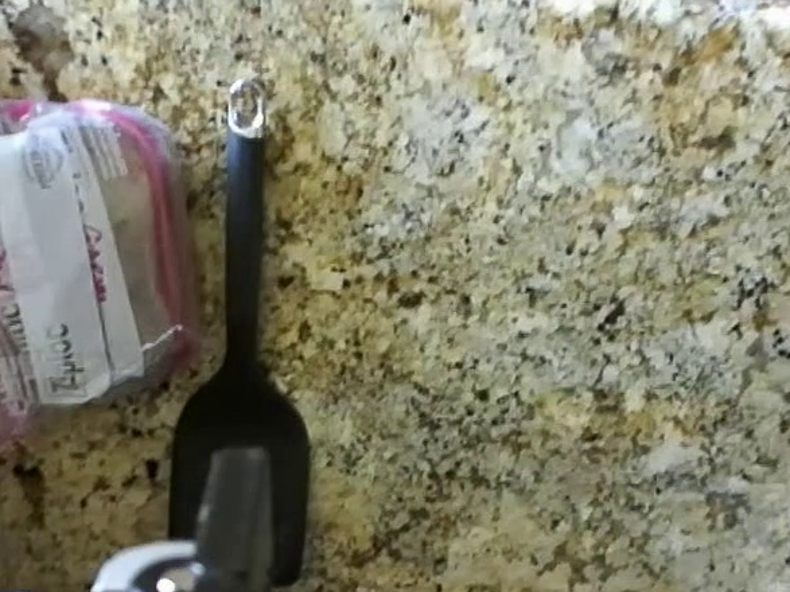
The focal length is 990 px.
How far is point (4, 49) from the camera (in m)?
0.57
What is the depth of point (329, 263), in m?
0.61
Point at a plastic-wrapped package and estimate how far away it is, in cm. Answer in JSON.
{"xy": [28, 186], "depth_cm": 52.1}
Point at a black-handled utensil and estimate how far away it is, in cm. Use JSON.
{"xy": [237, 415], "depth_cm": 66.2}
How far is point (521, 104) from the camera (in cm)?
55.7
